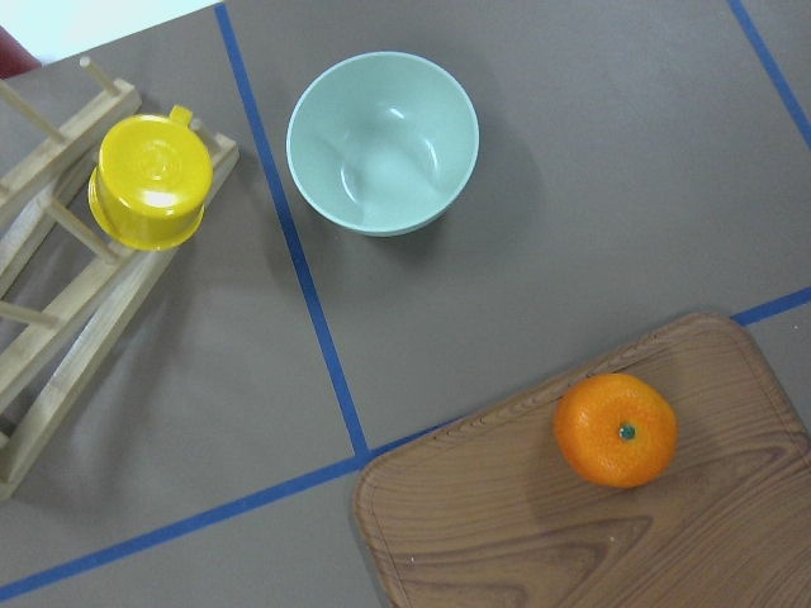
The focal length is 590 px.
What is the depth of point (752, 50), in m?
0.510
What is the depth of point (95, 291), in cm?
43.0
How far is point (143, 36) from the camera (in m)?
0.529
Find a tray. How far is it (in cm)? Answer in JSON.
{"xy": [474, 513], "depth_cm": 40.6}
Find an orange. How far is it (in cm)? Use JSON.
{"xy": [615, 424], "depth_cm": 37.6}
